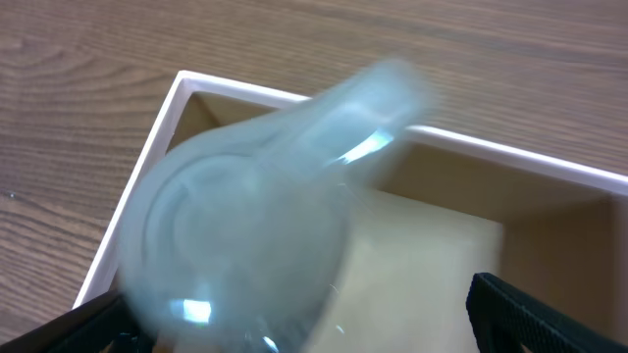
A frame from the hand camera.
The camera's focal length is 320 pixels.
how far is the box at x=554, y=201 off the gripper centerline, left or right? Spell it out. Right: one hundred ten millimetres
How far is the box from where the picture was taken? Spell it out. One hundred forty-two millimetres
